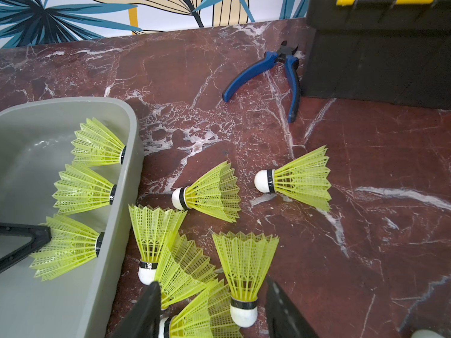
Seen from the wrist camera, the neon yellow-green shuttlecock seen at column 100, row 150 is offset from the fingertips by 5.9 inches to the left.
